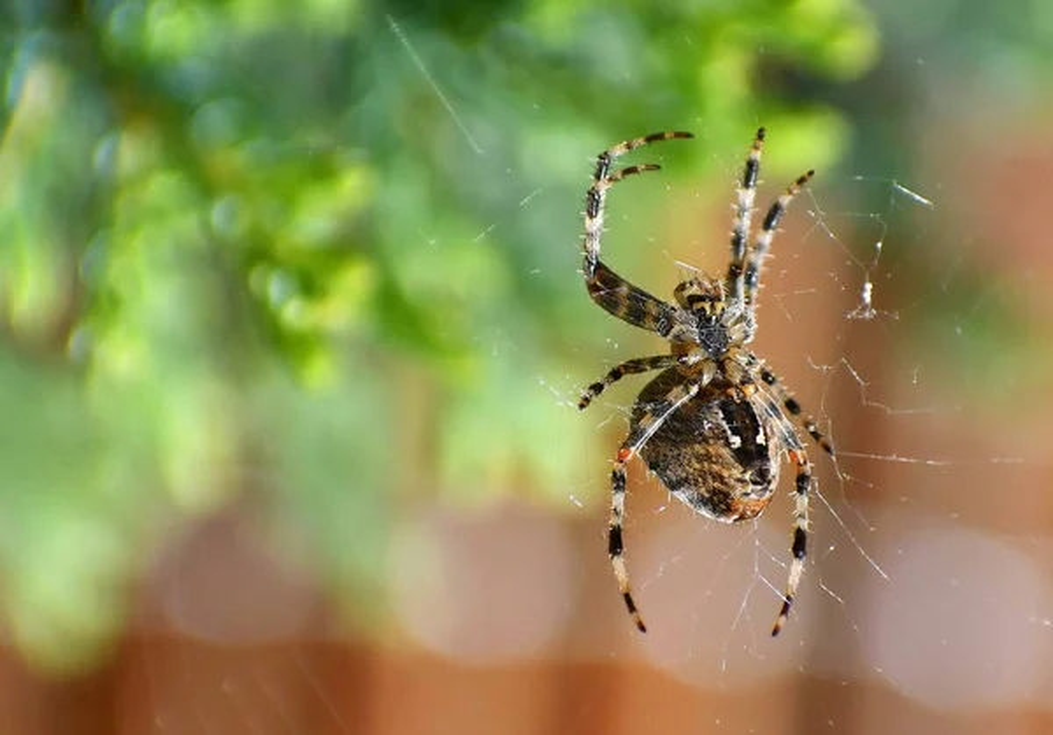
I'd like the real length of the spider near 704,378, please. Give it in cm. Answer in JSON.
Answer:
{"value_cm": 4}
